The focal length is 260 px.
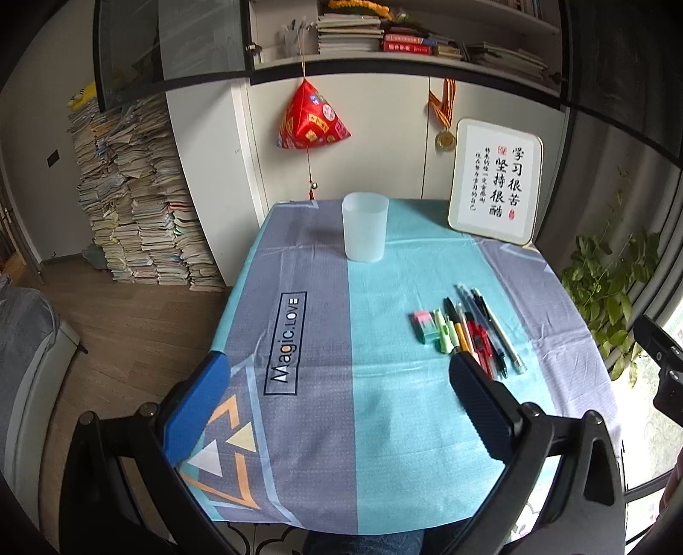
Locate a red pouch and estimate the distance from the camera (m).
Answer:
(311, 117), 0.541 m

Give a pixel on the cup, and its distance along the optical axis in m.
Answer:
[365,226], 0.385 m

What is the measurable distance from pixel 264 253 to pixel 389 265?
22.5 cm

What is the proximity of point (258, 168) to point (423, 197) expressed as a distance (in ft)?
1.811

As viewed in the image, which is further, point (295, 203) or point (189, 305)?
point (189, 305)

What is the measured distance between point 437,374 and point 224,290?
3.581 feet

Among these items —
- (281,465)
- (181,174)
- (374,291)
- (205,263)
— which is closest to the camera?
(281,465)

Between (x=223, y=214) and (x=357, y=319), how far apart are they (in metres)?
0.692

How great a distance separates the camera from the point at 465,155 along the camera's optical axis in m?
0.443

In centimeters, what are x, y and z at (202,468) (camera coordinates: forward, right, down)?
(19.7, -15.2, 20.4)

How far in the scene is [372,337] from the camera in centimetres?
32.7

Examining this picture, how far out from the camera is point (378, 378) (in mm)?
282

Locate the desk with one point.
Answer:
(384, 427)

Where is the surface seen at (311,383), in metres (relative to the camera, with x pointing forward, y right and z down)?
(0.280, -0.036, 0.118)

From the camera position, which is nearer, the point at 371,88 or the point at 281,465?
the point at 281,465

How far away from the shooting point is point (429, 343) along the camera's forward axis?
314mm

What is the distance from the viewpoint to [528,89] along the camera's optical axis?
1.684 feet

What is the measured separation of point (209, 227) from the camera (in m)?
0.855

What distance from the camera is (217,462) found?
205 mm

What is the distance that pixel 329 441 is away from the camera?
23.1 centimetres
